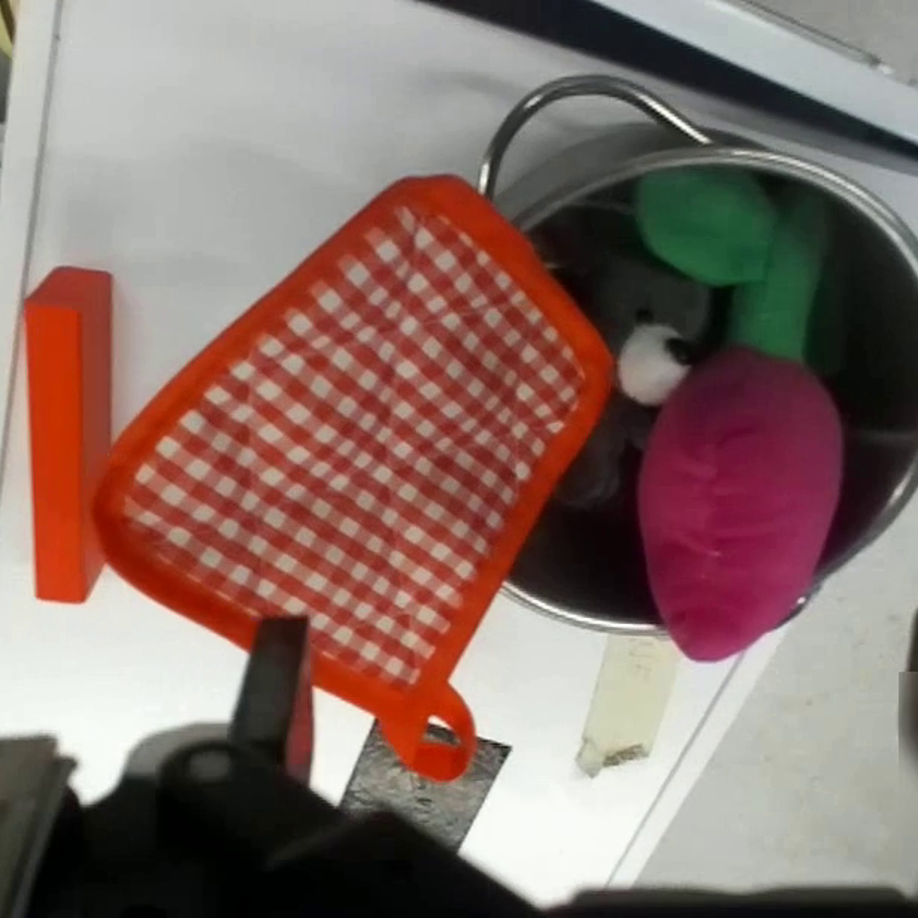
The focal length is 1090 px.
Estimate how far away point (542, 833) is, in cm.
38.0
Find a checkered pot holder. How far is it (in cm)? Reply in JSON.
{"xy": [335, 467], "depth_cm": 23.7}
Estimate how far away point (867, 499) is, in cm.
26.4
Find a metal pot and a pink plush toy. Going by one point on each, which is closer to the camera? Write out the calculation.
Metal pot: at (579, 579), depth ≈ 28.1 cm
Pink plush toy: at (739, 482), depth ≈ 24.1 cm
Depths: 24.1 < 28.1
Closer: pink plush toy
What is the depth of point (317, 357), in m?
0.221
